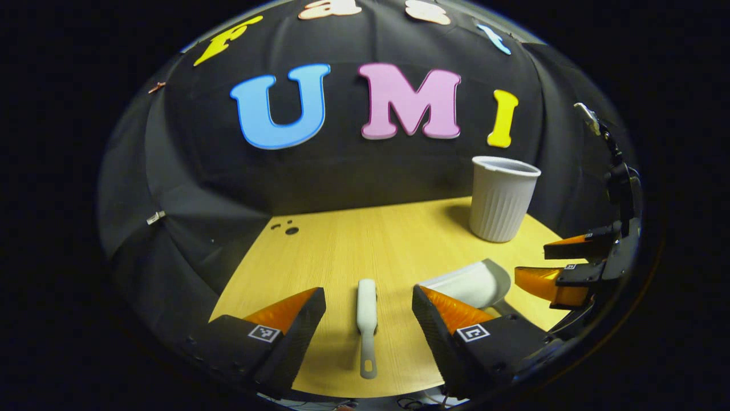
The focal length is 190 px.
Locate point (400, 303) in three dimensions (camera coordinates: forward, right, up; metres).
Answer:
(0.324, 0.074, -0.221)

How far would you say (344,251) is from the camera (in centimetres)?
51.2

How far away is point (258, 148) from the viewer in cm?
48.8

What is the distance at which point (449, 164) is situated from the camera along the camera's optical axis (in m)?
0.603

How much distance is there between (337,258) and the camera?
483 mm

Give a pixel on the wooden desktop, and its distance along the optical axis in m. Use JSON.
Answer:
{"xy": [343, 245], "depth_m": 0.541}

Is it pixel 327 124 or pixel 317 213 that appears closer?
pixel 327 124

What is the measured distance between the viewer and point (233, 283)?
0.373 m

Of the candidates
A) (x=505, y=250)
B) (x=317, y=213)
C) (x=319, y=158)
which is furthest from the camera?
(x=317, y=213)

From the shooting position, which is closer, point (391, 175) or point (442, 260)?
point (442, 260)

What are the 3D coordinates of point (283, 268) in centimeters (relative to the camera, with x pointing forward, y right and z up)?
(45.0, -22.7, -18.6)

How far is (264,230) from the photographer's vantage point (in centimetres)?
64.9

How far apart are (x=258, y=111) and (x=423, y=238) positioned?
672mm

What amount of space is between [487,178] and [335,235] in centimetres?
49.8

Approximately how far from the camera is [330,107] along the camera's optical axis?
444 mm

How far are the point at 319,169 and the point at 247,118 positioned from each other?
315 mm

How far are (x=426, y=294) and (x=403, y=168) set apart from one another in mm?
539

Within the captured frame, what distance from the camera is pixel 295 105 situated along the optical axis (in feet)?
1.367
